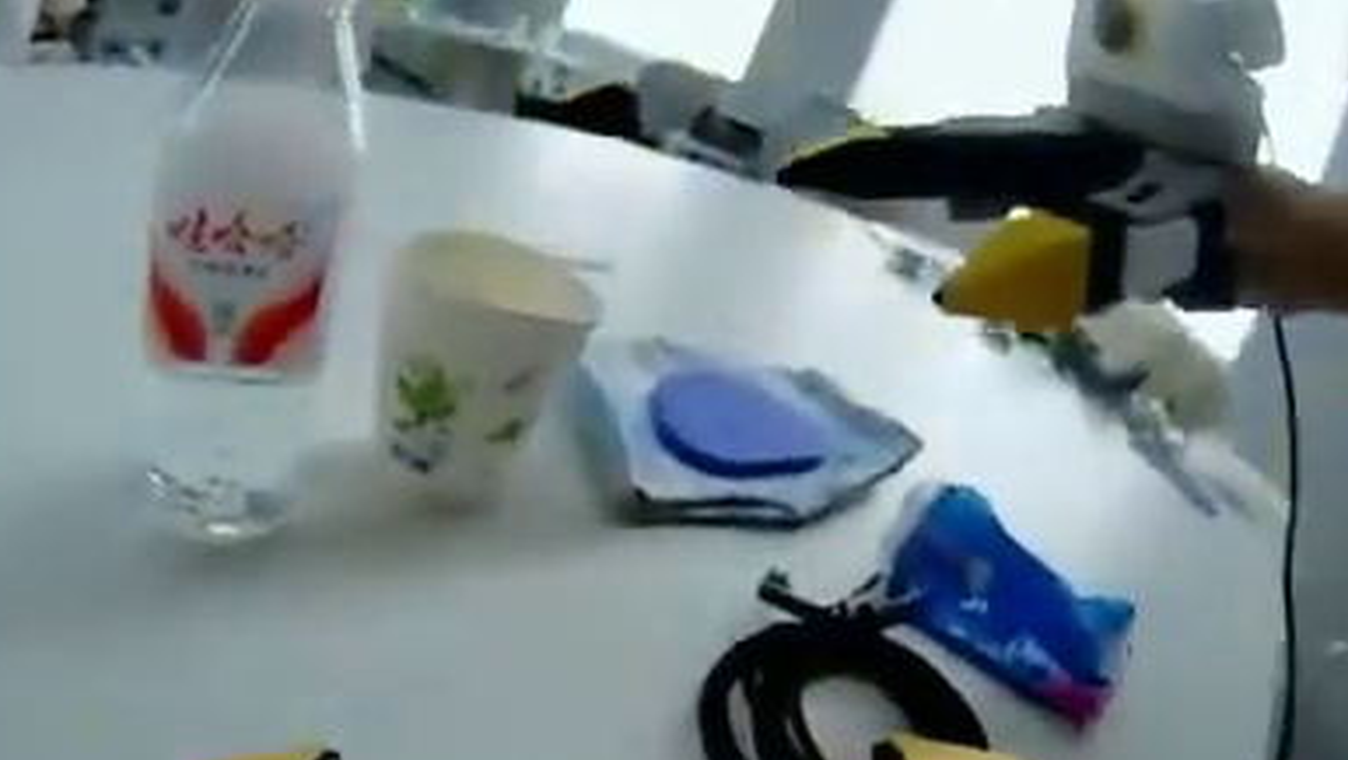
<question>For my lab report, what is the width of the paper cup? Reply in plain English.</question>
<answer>About 2 in across.</answer>
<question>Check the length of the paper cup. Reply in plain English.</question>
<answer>It's 4 in long.</answer>
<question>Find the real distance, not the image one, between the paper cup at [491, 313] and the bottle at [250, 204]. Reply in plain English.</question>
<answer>~3 in</answer>
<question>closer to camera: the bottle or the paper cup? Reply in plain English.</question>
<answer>The closer one is the bottle.</answer>
